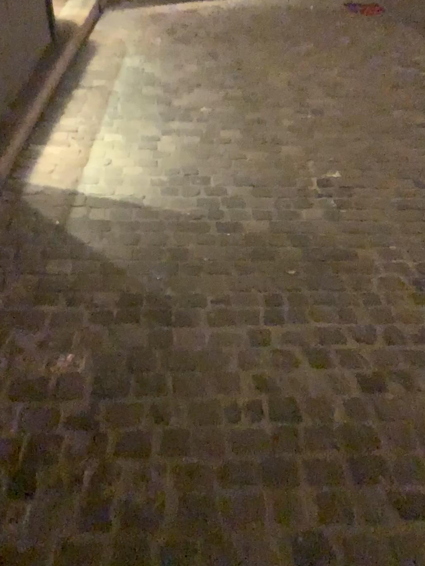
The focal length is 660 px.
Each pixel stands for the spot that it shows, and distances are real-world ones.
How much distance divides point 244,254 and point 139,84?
83.3 inches

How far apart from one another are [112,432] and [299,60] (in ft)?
12.4

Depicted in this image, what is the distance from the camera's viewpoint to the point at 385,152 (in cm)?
335

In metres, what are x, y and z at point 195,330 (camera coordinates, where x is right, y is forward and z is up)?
(-0.05, 2.05, -0.15)

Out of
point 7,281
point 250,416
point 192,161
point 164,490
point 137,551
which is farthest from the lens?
point 192,161

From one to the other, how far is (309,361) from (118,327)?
597 millimetres

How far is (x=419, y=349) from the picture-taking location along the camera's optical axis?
2.00 meters

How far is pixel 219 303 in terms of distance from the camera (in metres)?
2.18

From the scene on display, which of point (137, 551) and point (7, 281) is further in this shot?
point (7, 281)

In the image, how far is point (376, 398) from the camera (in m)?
1.81

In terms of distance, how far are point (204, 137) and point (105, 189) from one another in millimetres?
775

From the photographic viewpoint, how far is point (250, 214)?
8.93 ft

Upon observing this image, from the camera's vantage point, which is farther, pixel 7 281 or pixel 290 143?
pixel 290 143

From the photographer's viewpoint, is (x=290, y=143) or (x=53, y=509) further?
(x=290, y=143)

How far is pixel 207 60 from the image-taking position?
466 cm

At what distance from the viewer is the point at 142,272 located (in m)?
2.33

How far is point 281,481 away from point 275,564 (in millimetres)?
221

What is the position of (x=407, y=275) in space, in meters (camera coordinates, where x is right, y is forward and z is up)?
(0.71, 2.35, 0.03)

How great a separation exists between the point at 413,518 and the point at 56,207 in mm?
1859

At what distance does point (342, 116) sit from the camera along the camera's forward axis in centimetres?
380

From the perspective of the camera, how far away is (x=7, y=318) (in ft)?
6.83

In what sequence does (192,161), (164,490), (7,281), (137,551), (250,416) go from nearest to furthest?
1. (137,551)
2. (164,490)
3. (250,416)
4. (7,281)
5. (192,161)

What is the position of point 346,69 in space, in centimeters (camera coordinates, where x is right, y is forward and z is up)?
(95, 460, 152)
